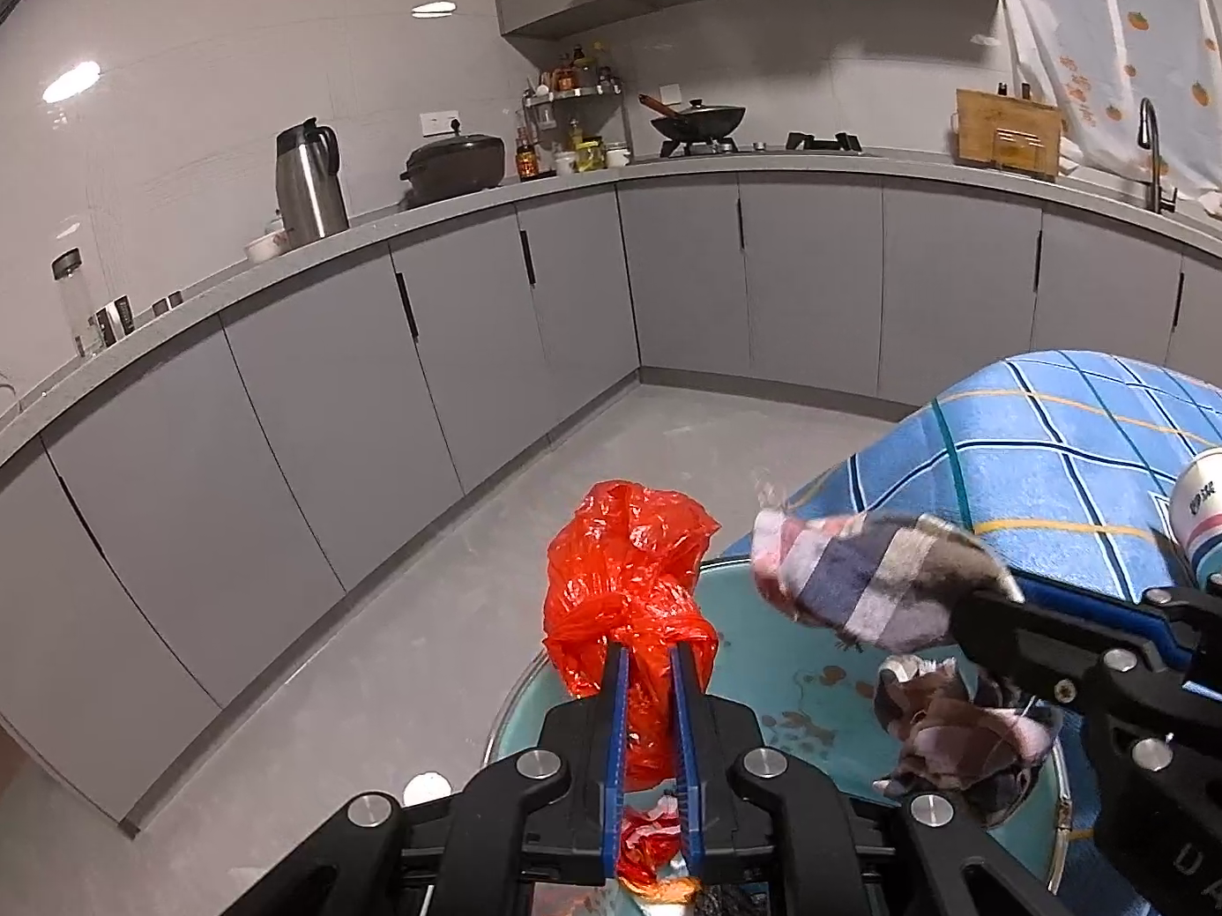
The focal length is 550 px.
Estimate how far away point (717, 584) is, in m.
0.263
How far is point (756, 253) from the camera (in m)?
1.399
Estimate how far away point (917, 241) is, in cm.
113.7
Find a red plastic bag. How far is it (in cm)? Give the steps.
Position in the image: (624, 564)
Edge pixels: (545, 635), (716, 636)
Size in the image = √((716 - 545)² + (636 - 635)²) = 171 px
Real size ≈ 4.7 cm
Depth = focal length × real size / size in the image = 550 × 4.7 / 171 = 15.1 cm
